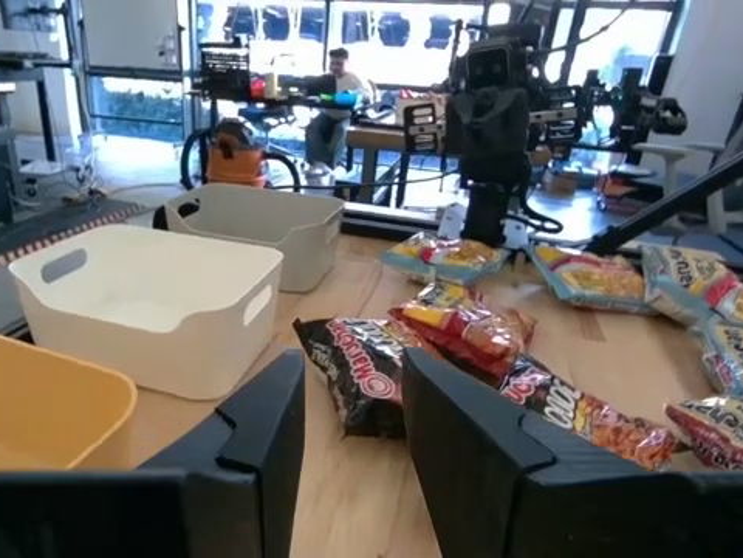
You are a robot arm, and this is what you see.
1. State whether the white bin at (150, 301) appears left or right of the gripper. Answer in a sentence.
To grasp the white bin at (150, 301), the jaws have to slide left.
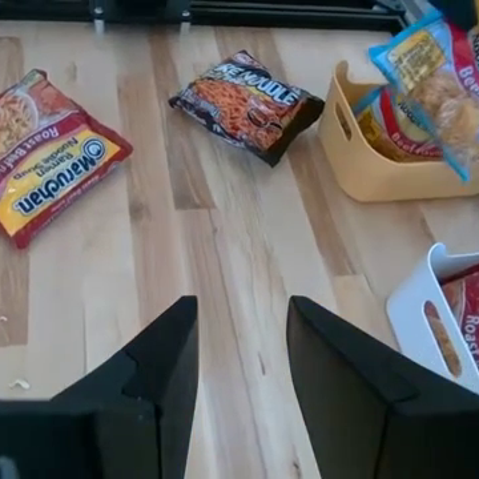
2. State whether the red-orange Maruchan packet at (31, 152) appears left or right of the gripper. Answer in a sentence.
To grasp the red-orange Maruchan packet at (31, 152), the jaws have to slide left.
